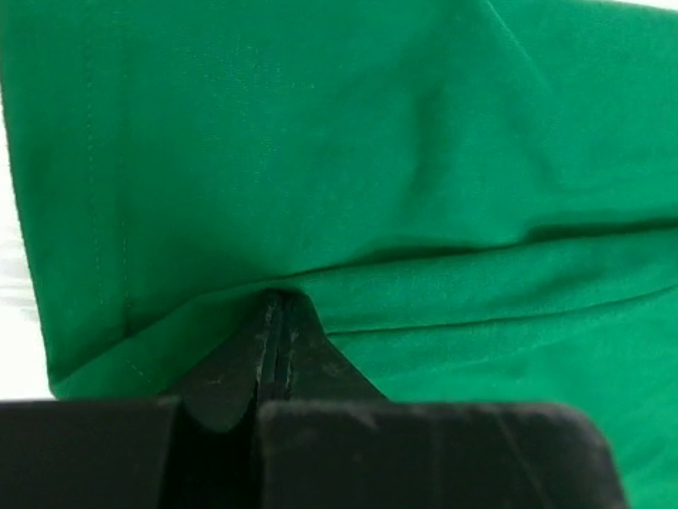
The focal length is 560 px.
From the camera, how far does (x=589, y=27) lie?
5.20 inches

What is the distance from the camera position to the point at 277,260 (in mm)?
138

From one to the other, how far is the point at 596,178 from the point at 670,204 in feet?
0.11

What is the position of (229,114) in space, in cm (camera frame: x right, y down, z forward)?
(-2.3, -3.0, 11.7)

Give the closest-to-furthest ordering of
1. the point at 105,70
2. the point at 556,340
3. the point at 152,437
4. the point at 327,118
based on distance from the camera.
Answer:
1. the point at 152,437
2. the point at 105,70
3. the point at 327,118
4. the point at 556,340

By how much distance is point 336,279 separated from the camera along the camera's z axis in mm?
146

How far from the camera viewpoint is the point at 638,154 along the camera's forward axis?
15.6cm

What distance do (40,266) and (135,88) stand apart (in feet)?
0.15

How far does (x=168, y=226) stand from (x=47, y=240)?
1.02 inches

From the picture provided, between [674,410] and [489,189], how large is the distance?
0.494ft

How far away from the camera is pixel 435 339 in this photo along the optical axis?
0.555ft

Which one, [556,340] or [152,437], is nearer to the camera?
[152,437]

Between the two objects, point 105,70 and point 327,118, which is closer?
point 105,70

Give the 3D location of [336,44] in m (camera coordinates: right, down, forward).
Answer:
(-0.001, -0.044, 0.117)

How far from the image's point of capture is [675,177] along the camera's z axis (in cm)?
16.6

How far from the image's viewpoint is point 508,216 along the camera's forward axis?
15.6cm

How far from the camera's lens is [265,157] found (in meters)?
0.12

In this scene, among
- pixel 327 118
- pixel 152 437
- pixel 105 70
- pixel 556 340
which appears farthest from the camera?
pixel 556 340

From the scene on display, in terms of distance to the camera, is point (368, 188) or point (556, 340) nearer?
point (368, 188)

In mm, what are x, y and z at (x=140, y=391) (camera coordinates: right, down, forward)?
(-51, 35, 142)

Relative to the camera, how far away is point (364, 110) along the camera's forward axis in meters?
0.13

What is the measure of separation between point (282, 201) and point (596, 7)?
3.36 inches
